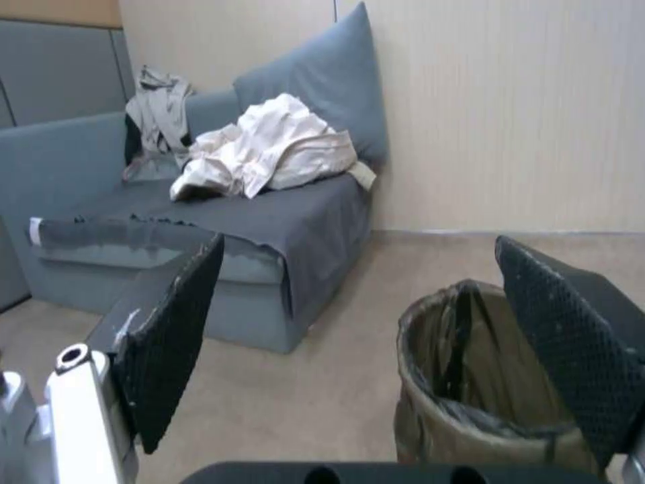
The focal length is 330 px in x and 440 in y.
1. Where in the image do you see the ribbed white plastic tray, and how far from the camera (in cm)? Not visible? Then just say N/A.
N/A
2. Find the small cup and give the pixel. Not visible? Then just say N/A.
N/A
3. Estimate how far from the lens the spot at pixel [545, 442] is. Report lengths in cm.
31 cm
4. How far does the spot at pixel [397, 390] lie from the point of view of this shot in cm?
78 cm
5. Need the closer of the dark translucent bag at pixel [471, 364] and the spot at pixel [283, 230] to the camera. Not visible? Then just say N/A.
The dark translucent bag at pixel [471, 364]
